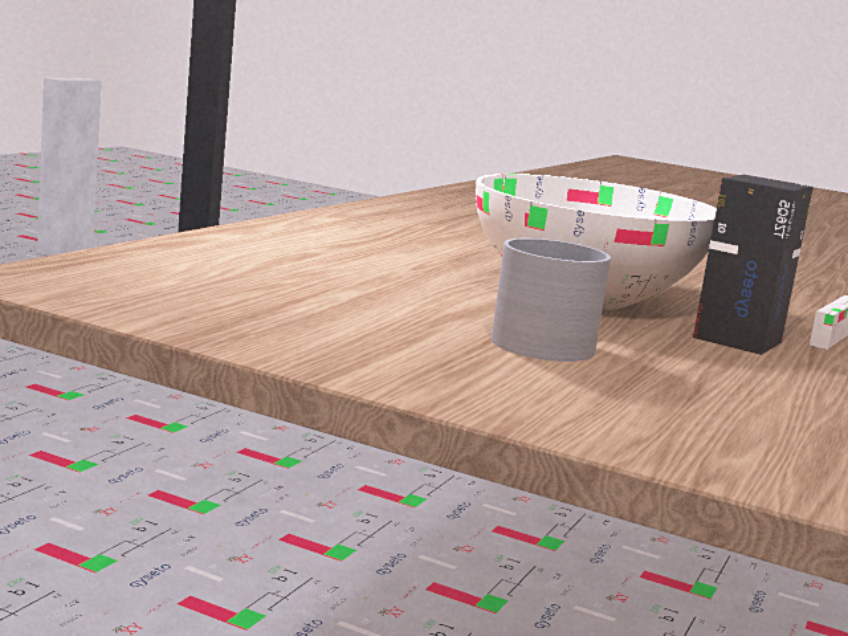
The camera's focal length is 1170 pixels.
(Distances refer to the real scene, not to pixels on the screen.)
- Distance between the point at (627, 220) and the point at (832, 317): 20.5 cm
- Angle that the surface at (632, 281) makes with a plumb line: 42 degrees
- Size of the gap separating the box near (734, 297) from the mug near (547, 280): 9.8 cm
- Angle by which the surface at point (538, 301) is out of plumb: 0 degrees
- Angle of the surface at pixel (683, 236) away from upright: 8 degrees
